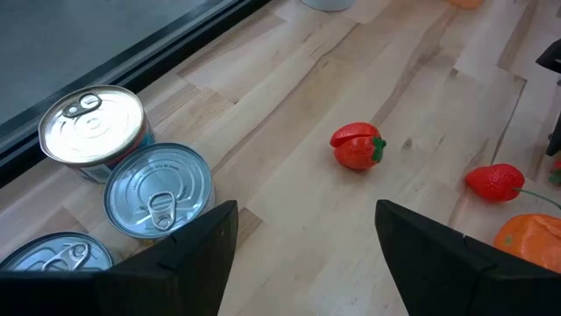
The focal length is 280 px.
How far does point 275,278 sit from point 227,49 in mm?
283

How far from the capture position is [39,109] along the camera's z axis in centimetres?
29.9

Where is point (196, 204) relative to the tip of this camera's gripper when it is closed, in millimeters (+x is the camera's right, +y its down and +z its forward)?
(-78, 15, 115)

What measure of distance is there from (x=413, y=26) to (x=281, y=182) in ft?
1.056

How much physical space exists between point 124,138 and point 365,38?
0.331 meters

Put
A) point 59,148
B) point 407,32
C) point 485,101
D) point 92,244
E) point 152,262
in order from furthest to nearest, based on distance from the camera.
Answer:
1. point 407,32
2. point 485,101
3. point 59,148
4. point 92,244
5. point 152,262

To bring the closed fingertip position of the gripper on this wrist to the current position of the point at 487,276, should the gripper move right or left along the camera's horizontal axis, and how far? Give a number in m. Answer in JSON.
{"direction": "right", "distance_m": 0.030}

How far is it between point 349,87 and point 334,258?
204mm

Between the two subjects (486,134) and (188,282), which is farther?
(486,134)

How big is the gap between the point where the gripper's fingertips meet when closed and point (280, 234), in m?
0.148

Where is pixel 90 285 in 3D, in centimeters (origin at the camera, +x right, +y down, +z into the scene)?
(-2.5, 1.6, 3.6)

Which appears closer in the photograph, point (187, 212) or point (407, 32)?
point (187, 212)

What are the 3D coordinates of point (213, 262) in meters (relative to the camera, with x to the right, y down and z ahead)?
(-0.019, 0.028, 0.079)

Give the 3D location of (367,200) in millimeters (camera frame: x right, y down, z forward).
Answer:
(81, 38, 271)

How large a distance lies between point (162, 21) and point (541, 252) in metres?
0.467

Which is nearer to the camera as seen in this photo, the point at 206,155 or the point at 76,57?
the point at 206,155

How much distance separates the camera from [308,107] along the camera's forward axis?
0.325 meters

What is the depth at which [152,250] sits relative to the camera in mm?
66

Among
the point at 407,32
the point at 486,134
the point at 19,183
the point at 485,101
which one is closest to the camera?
the point at 19,183

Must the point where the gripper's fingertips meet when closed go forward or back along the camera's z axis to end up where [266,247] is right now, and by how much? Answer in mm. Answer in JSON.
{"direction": "forward", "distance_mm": 134}

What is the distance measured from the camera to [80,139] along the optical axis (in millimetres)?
240

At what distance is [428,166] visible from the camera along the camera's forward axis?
0.295 m

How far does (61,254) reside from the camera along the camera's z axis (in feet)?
0.663

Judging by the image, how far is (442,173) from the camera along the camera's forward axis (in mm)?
291

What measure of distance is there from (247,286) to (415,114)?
0.853 feet

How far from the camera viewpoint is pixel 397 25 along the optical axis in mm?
413

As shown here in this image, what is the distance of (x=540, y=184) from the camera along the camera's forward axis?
29.1cm
